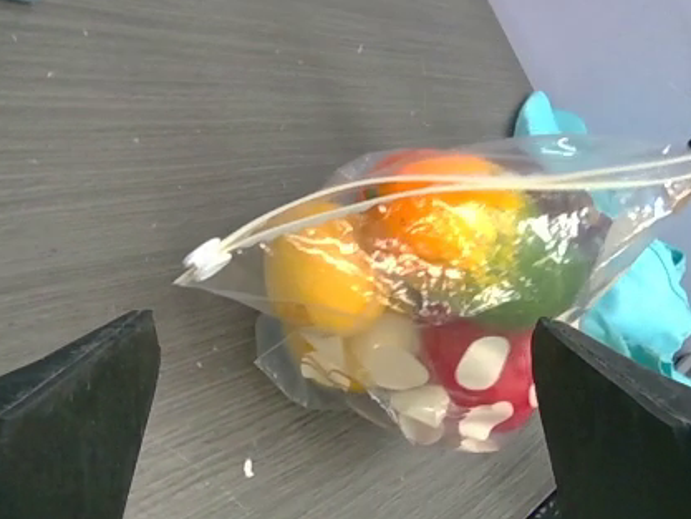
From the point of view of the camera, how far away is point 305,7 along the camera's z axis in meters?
0.534

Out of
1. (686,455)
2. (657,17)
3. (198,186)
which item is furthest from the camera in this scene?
(657,17)

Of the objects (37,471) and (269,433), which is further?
(269,433)

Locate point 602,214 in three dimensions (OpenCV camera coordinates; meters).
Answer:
(0.116, -0.020, 0.291)

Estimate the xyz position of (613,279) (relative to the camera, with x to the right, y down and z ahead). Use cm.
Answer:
(13.2, 1.0, 31.8)

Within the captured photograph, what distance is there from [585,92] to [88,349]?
82.0cm

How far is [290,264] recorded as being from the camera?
0.282 meters

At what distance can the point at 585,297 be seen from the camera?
30.3 cm

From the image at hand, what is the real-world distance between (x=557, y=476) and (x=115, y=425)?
8.7 cm

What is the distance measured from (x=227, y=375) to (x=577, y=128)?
1.976 ft

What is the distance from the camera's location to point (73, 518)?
10.4 cm

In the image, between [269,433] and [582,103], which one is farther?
[582,103]

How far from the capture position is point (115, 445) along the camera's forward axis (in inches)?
4.78

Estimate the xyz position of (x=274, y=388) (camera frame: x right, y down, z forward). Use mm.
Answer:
(-39, 71, 357)

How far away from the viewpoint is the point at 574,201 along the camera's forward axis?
11.15 inches

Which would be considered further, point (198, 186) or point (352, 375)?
point (198, 186)

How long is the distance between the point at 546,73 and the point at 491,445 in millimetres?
651

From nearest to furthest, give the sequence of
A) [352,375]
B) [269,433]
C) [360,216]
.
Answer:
[360,216] → [352,375] → [269,433]

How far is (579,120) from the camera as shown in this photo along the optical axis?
2.587 feet

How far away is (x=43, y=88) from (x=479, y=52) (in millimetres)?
527

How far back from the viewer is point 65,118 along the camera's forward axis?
13.29 inches

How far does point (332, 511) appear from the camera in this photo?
1.146ft

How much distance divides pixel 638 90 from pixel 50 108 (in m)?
0.688
